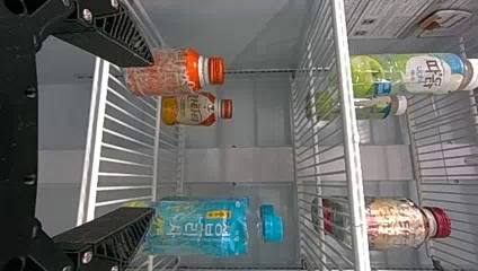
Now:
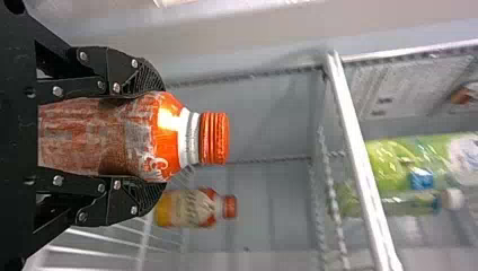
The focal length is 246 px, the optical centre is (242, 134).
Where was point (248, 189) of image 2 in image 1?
[236, 97]
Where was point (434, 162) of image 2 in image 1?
[395, 73]
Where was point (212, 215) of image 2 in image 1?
[212, 114]
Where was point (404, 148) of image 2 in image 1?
[376, 62]
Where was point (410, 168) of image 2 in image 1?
[378, 78]
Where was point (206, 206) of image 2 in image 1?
[207, 106]
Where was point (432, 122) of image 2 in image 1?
[401, 44]
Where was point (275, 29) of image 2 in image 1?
out of view
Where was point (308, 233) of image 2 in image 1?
[285, 134]
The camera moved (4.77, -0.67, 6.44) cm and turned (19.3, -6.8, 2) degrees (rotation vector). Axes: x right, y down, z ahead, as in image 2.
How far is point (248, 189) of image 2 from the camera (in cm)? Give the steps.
In image 1: (236, 97)
Lens distortion: small
Corrected for the turn = (236, 97) rotated by (-19.3, 6.8, -2) degrees = (266, 181)
Disparity in x = 266 - 248 = 18 px
Pixels from centre = 266 - 242 = 24 px
Depth = (focal length × move right - pixels from centre × move ahead) / disparity = (246 × 4.77 - 24 × 6.44) / 18 = (1173.42 - 154.56) / 18 = 1018.86 / 18 = 56.6 cm
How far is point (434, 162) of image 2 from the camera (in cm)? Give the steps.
In image 1: (395, 73)
Lens distortion: small
Corrected for the turn = (395, 73) rotated by (-19.3, 6.8, -2) degrees = (432, 150)
Disparity in y = 150 - 162 = -12 px
Pixels from centre = 150 - 134 = 16 px
Depth = (focal length × move down - pixels from centre × move ahead) / disparity = (246 × (-0.67) - 16 × 6.44) / (-12) = (-164.82 - 103.04) / (-12) = -267.86 / (-12) = 22.3 cm
